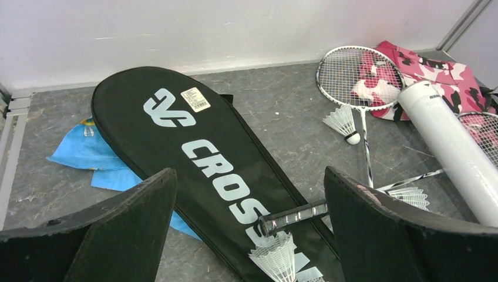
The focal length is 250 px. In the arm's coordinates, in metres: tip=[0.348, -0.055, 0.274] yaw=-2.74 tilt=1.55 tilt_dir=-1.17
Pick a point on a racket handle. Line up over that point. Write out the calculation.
Racket handle: at (273, 221)
Spot straight below the gripper: (235, 266)
Error right in the image ≈ 0.051 m
Error up in the image ≈ 0.054 m
Image right, in the arm's axes = (cos(yaw), sin(yaw)) = (cos(-2.74), sin(-2.74)) = (-0.920, -0.391)
Image up, in the arm's axes = (-sin(yaw), cos(yaw)) = (0.391, -0.920)
Move = error right × image right + error up × image up = 0.051 × (-0.920, -0.391) + 0.054 × (0.391, -0.920) = (-0.026, -0.070) m
New position = tip + move = (0.348, -0.055) + (-0.026, -0.070) = (0.322, -0.125) m
Length of the move = √((-0.026)² + (-0.070)²) = 0.075 m
Lined up to begin with (within 0.02 m)? 0.075 ≥ 0.02, so no
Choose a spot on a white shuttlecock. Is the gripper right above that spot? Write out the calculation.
White shuttlecock: at (272, 255)
Spot straight below the gripper: (235, 266)
Error right in the image ≈ 0.046 m
Error up in the image ≈ 0.010 m
Image right, in the arm's axes = (cos(yaw), sin(yaw)) = (cos(-2.74), sin(-2.74)) = (-0.920, -0.391)
Image up, in the arm's axes = (-sin(yaw), cos(yaw)) = (0.391, -0.920)
Move = error right × image right + error up × image up = 0.046 × (-0.920, -0.391) + 0.010 × (0.391, -0.920) = (-0.038, -0.027) m
New position = tip + move = (0.348, -0.055) + (-0.038, -0.027) = (0.310, -0.082) m
Length of the move = √((-0.038)² + (-0.027)²) = 0.047 m
Lined up (within 0.02 m)? 0.047 ≥ 0.02, so no
